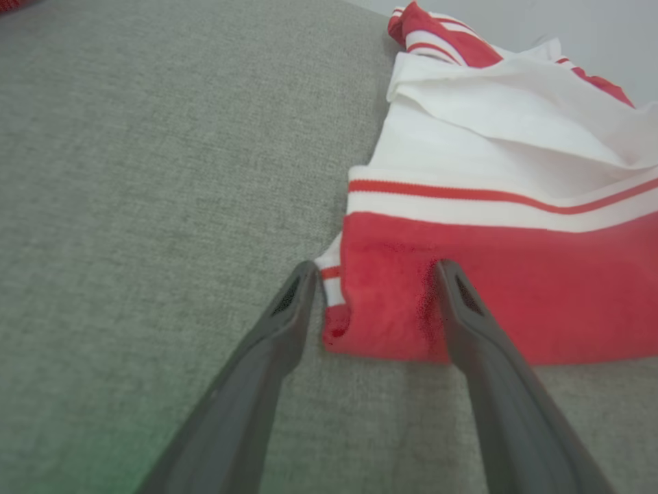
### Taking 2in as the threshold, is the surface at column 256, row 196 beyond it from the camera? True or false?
true

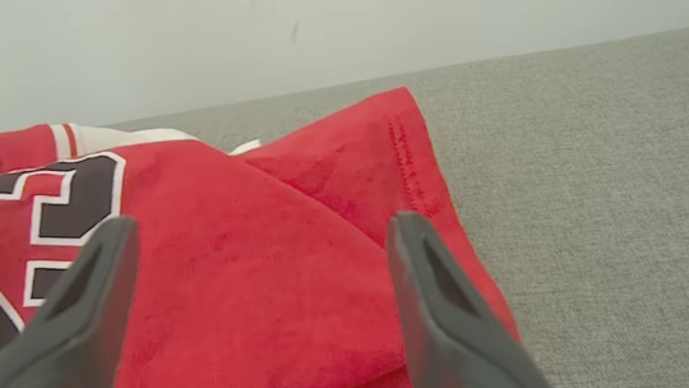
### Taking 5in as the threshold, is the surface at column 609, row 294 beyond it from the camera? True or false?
true

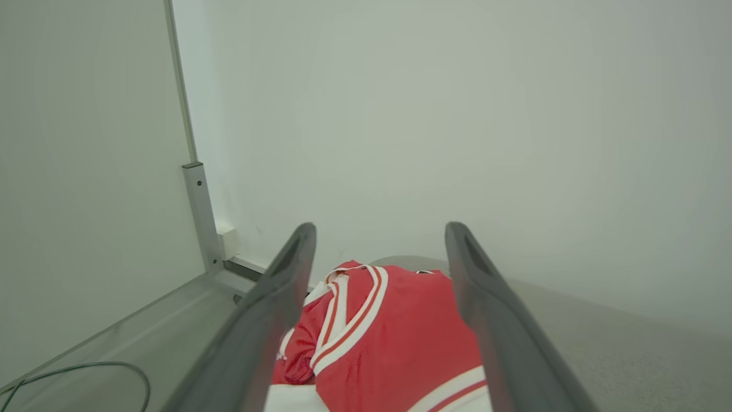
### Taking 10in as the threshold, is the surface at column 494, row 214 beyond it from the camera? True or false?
true

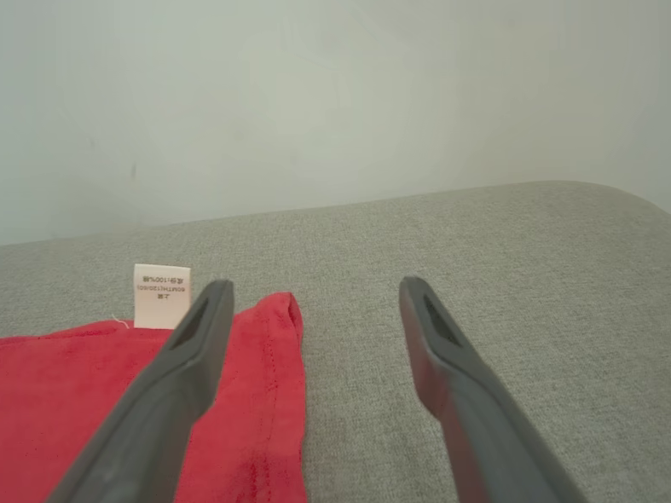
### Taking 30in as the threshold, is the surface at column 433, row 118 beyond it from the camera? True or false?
false

